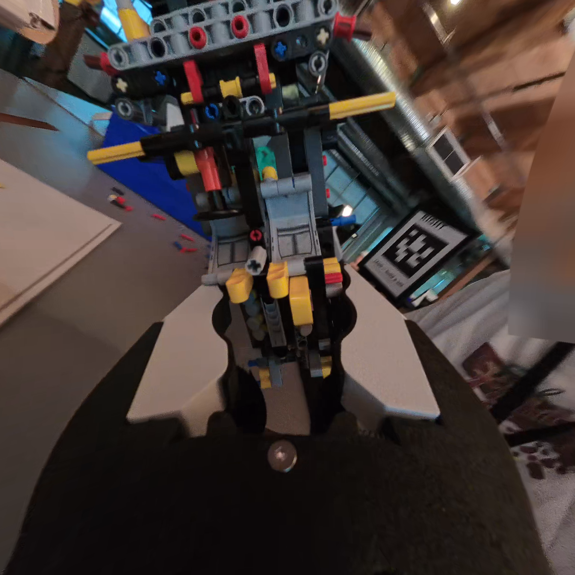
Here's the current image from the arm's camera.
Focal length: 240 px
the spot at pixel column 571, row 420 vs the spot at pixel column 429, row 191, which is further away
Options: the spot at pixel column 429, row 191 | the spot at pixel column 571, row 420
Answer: the spot at pixel column 429, row 191
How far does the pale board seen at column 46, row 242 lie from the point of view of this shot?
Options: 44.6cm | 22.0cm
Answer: 22.0cm
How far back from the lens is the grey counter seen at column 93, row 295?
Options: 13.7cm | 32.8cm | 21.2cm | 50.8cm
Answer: 21.2cm
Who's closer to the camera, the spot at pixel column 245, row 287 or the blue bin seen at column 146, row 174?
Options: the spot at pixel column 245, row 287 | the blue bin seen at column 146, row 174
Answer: the spot at pixel column 245, row 287
